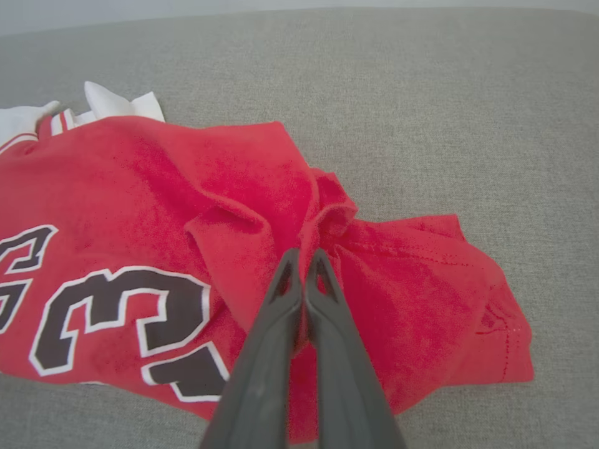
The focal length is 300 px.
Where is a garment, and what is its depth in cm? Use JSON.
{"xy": [132, 188], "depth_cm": 16.1}
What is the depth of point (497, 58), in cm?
24.8
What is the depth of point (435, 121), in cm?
20.8
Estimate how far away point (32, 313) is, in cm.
13.5
